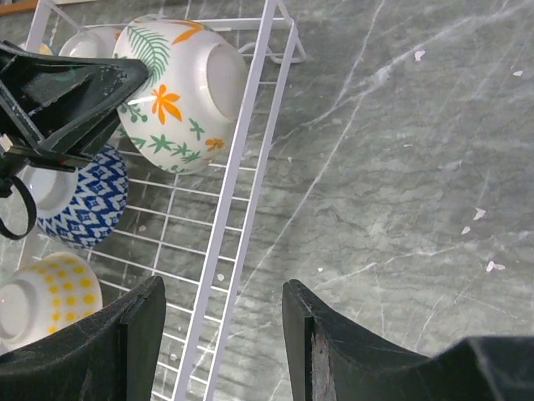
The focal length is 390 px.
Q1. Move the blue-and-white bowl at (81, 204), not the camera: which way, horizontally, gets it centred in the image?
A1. right

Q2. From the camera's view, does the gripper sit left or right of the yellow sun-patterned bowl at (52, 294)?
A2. right

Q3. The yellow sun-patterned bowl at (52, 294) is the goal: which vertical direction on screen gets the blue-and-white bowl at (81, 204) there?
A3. down

